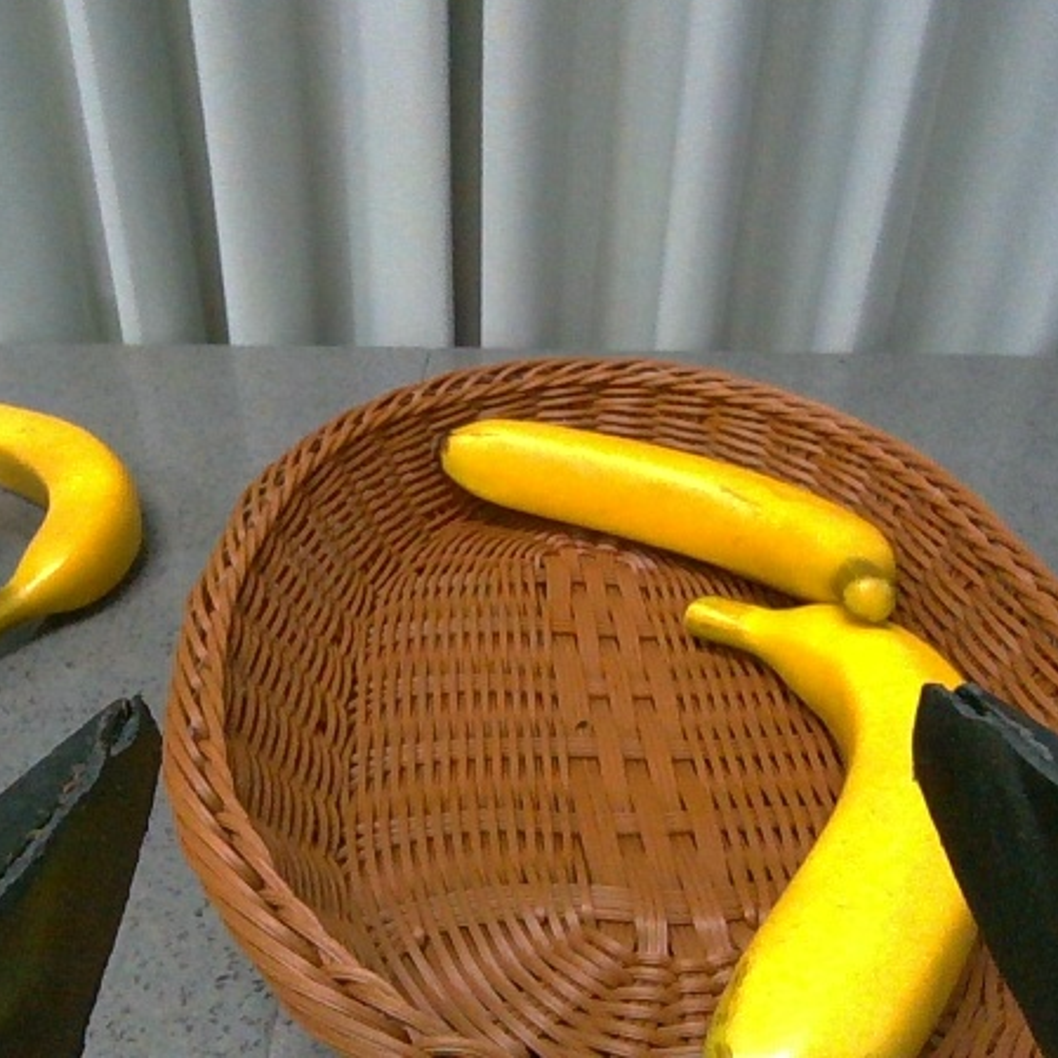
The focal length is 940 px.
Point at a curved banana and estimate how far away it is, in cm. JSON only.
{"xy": [844, 915], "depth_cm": 20.7}
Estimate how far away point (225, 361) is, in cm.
62.7
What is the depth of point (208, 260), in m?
0.668
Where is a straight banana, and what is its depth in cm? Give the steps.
Pixel: (658, 503)
Edge pixels: (453, 431), (894, 573)
Apparent size = sqrt((894 - 453)^2 + (573 - 431)^2) = 463 px
Actual size: about 17.8 cm
Distance = focal length * actual size / apparent size = 940 * 17.8 / 463 = 36.1 cm
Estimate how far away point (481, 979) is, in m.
0.233
